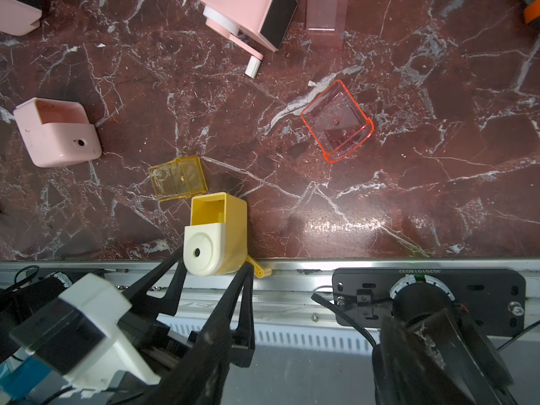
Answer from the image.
The black base plate at column 483, row 288 lies to the gripper's right.
To be level with the black base plate at column 483, row 288, the gripper must still advance 122 millimetres.
